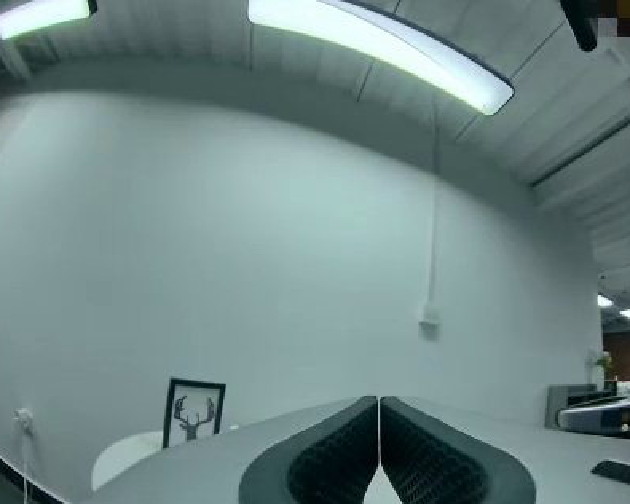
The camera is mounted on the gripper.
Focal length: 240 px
- point column 434, row 330 camera distance: 96.0 cm.
- point column 326, row 358-point column 413, row 112 closer to camera: Point column 326, row 358.
- distance from camera to point column 469, row 123: 127.5 cm.
